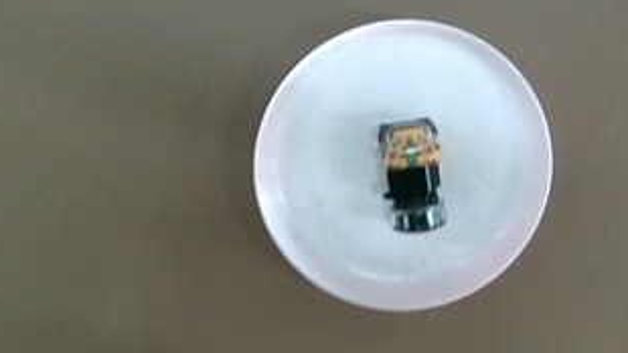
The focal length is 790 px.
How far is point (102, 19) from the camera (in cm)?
48.0
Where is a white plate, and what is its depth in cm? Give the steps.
Pixel: (377, 74)
Edges: (254, 165), (552, 165)
Span in the image = 552 - 254 = 298 px
Actual span ≈ 18.3 cm
Depth = focal length * actual span / span in the image = 790 * 18.3 / 298 = 48.5 cm
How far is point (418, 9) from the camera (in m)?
0.482
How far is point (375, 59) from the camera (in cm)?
47.9
